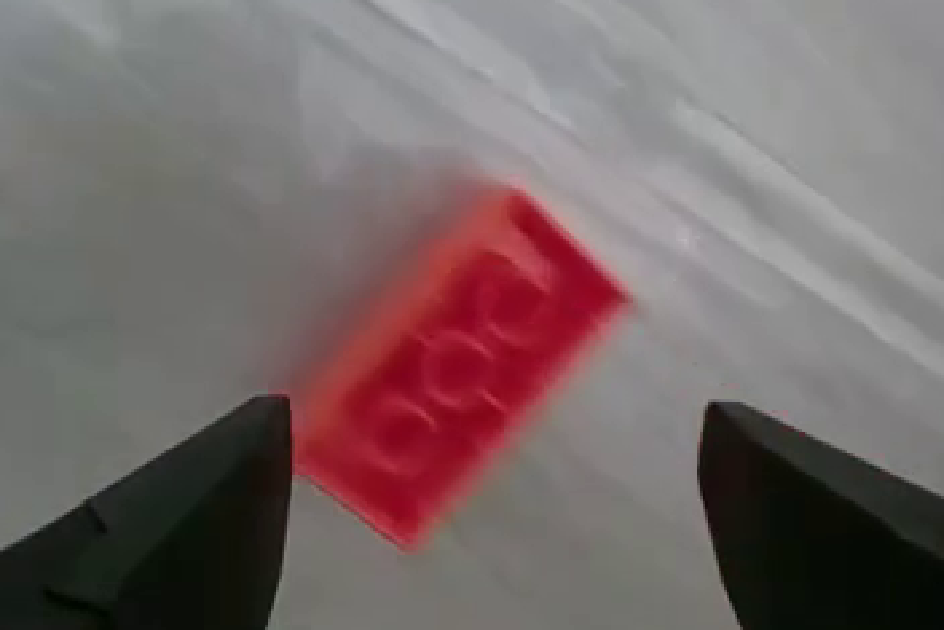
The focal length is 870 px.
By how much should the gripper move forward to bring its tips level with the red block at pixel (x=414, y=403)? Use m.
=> The approach-axis offset between the TCP and the red block at pixel (x=414, y=403) is 0.043 m.
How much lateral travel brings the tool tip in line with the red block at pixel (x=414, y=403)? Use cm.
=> To be in line with the red block at pixel (x=414, y=403), the fingertips should slide 1.2 cm to the left.
